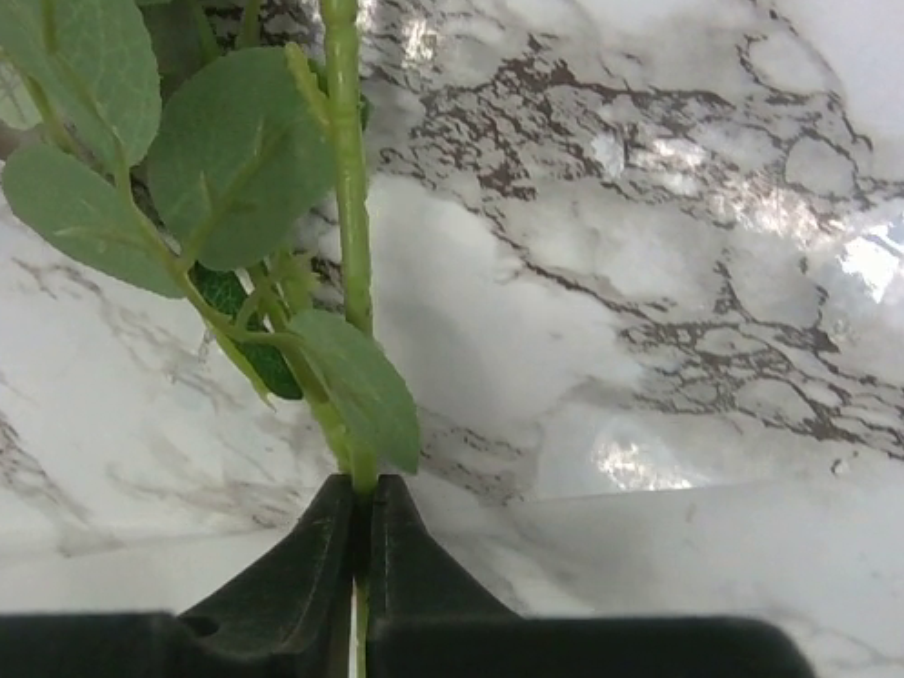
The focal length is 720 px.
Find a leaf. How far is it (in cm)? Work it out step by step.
Location: (53, 191)
Opposite edges: (10, 159), (181, 291)
Size in the image = √((181 − 10)² + (291 − 159)²) = 216 px
Actual size ≈ 3.4 cm
Depth = focal length × actual size / size in the image = 720 × 3.4 / 216 = 11.3 cm
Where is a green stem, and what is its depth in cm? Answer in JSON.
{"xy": [251, 19], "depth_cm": 12.5}
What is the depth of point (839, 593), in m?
0.153
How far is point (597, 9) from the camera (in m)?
0.118
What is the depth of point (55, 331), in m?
0.157
